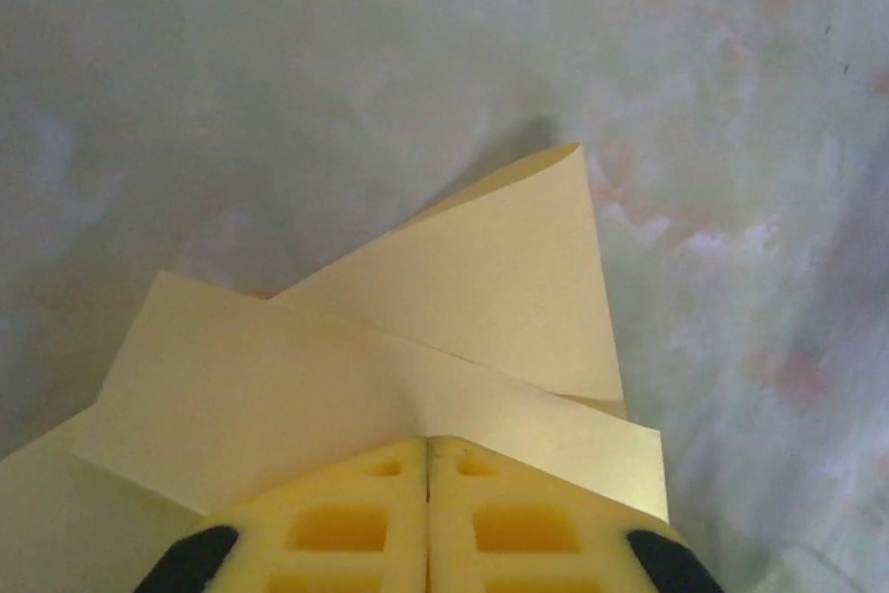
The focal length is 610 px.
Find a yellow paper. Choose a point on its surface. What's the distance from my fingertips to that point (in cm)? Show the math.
Where the fingertips would meet: pixel (429, 429), depth ≈ 9.5 cm
Yellow paper: pixel (492, 278), depth ≈ 9.3 cm
Ahead = object depth - fingertip depth = 9.3 - 9.5 = -0.2 cm
Right of the fingertips ≈ 1.0 cm
Down from the fingertips ≈ -2.4 cm
Straight-line distance = √(ahead² + right² + down²) = √((-0.2)² + 1.0² + (-2.4)²) = 2.6 cm
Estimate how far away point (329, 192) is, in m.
0.08
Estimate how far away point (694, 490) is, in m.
0.15
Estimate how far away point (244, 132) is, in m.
0.07
